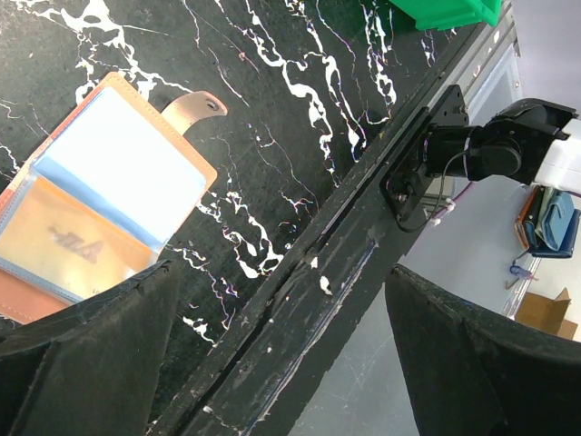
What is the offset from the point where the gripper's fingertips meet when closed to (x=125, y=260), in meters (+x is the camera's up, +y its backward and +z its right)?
(-0.008, -0.102, -0.102)

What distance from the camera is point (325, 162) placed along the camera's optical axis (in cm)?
39.3

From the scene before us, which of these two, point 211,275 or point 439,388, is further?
point 211,275

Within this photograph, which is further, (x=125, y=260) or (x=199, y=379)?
(x=199, y=379)

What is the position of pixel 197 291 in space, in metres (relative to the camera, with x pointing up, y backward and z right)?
(-0.059, -0.318, -0.076)

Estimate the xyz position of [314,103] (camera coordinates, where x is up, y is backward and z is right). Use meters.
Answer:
(0.108, -0.372, 0.023)

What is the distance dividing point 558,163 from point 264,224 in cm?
29.0

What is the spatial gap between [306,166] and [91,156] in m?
0.20

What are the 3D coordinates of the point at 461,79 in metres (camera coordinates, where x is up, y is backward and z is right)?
(0.192, -0.546, 0.238)

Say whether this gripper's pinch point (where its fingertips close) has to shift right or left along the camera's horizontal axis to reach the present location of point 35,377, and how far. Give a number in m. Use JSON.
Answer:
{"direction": "left", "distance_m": 0.039}

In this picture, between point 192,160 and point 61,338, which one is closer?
point 61,338

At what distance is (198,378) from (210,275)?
0.09 meters

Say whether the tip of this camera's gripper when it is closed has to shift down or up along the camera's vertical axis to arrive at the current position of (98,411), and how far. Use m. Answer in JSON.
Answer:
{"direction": "down", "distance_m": 0.025}

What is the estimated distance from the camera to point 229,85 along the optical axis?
0.31 metres

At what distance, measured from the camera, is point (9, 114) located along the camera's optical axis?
0.717 feet

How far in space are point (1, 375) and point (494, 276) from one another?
0.81 meters

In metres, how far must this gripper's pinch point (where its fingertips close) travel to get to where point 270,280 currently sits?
0.23

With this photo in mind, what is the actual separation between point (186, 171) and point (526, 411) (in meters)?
0.26

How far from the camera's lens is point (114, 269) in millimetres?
241

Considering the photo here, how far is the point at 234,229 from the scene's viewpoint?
0.33 metres

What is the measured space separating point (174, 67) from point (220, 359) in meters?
0.24

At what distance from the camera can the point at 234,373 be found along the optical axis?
36.2 cm

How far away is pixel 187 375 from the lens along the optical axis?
325mm

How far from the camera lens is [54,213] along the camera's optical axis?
218 millimetres

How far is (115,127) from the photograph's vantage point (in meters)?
0.25

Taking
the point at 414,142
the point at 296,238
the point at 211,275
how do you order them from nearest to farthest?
the point at 211,275 < the point at 296,238 < the point at 414,142

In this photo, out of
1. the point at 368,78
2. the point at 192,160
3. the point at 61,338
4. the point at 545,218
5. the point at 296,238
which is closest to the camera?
the point at 61,338
